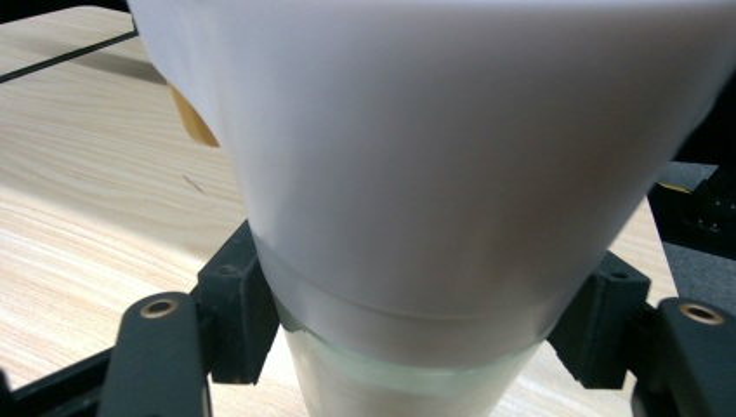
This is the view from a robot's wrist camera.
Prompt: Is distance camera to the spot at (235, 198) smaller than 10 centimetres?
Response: No

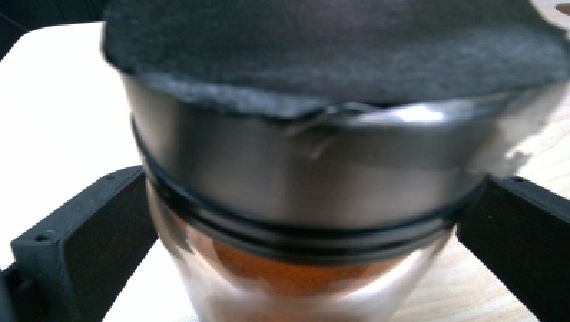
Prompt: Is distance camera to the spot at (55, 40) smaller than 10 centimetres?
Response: No

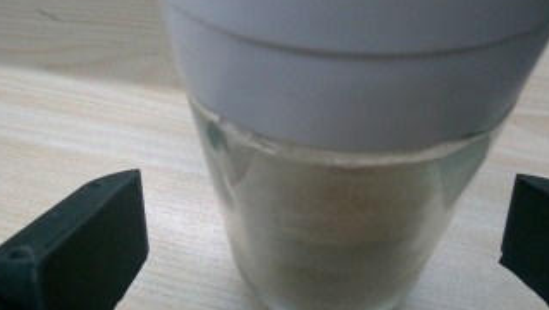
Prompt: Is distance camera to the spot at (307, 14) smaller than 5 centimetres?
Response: Yes

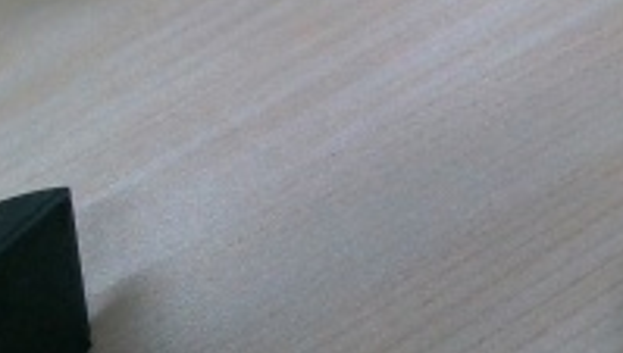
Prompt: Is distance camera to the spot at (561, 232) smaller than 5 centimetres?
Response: No

